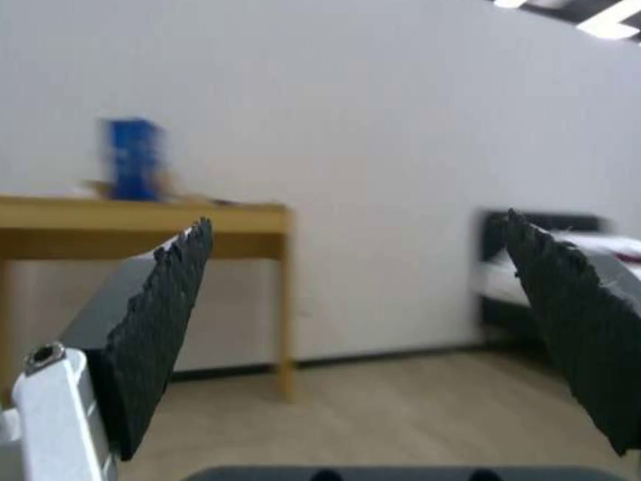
<question>Along the viewing direction, how far away is the white wall at column 390, row 151, in m? No need to be exact. Just the number.</question>
<answer>2.6</answer>
<question>Could you tell me how far apart the surface at column 326, row 191 and the white wall at column 390, row 151 really are, in m? No need to be exact. Just the number.</question>
<answer>0.5</answer>
<question>Please determine how far apart the surface at column 131, row 219 and the surface at column 217, row 205 are. Answer in m. No need to be exact. Just the number.</question>
<answer>0.4</answer>
